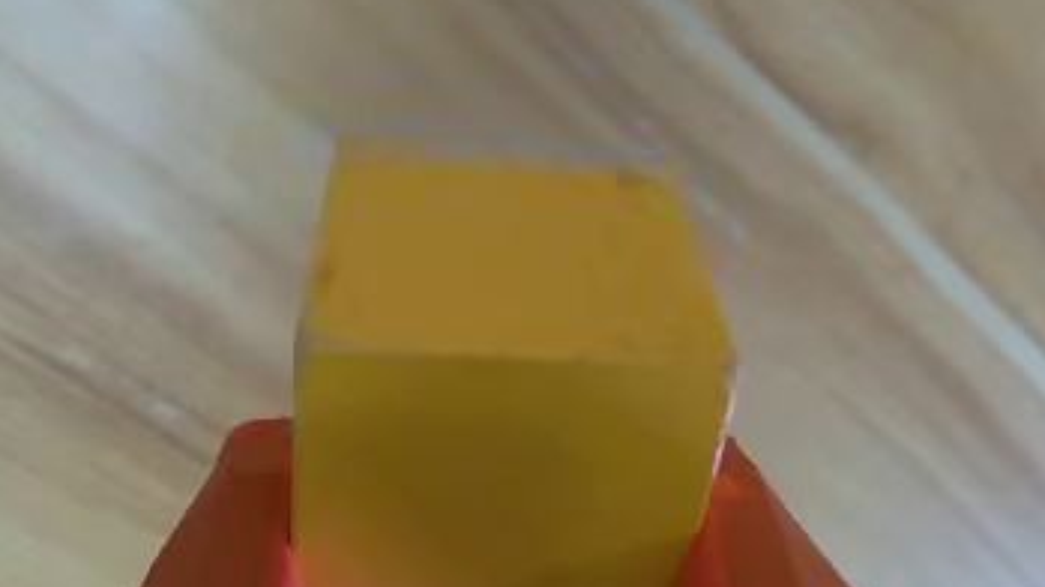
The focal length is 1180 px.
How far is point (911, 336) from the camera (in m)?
0.235
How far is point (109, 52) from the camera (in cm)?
19.0
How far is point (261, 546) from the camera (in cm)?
11.9
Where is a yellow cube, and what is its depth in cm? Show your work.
Position in the image: (510, 396)
Edge pixels: (296, 400), (722, 438)
Apparent span = √((722 - 296)² + (438 - 400)²) = 428 px
Real span ≈ 4.2 cm
Depth = focal length × real span / apparent span = 1180 × 4.2 / 428 = 11.6 cm
